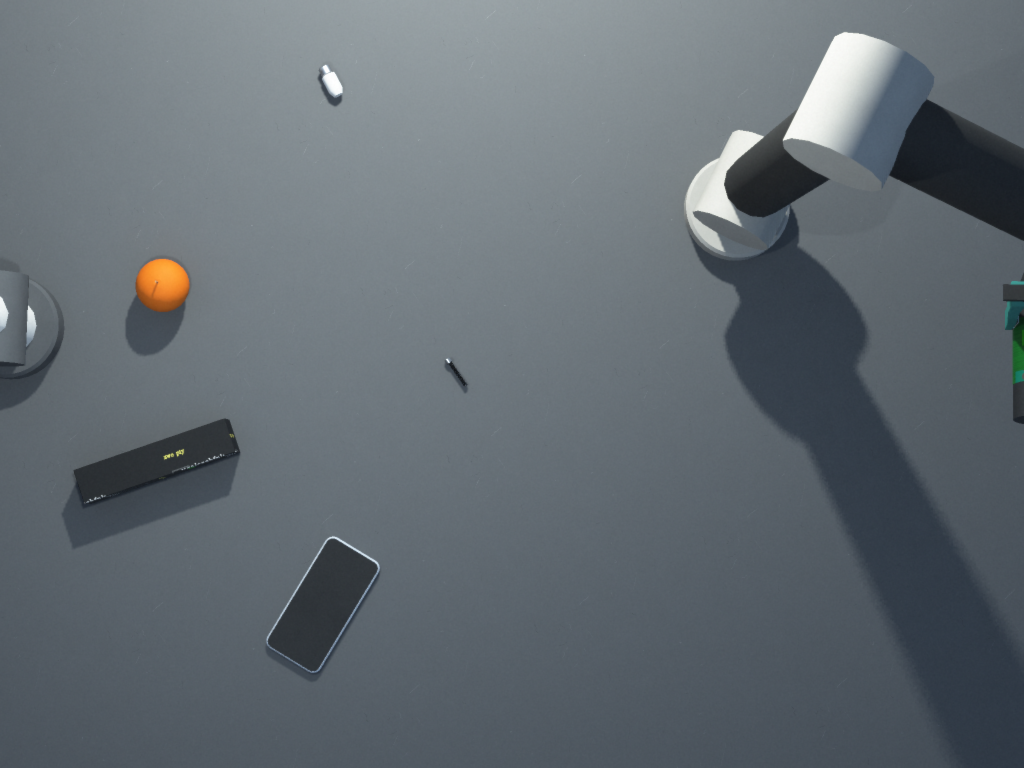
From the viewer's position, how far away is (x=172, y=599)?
2134mm

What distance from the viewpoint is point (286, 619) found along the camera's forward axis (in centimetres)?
212.4

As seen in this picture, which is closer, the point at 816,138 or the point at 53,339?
the point at 816,138

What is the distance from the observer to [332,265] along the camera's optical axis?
2161 millimetres

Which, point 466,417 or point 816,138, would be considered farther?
point 466,417

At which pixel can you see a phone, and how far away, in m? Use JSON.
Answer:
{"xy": [323, 604], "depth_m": 2.125}

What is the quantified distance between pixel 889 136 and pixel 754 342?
67.3 centimetres

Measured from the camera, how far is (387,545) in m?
2.138

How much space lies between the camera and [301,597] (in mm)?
2126

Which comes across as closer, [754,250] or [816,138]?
[816,138]

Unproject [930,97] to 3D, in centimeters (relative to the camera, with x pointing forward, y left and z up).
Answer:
(217.6, -53.6, 36.7)

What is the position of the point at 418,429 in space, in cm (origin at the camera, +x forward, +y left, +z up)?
(214.8, 11.8, -5.8)

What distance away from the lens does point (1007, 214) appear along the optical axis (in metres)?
1.578

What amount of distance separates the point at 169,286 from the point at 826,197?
836mm

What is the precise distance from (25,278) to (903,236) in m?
1.091

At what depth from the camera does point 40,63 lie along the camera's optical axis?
217.8 cm

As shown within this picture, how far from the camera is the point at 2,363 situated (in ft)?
6.658

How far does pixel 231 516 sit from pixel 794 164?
0.874 meters
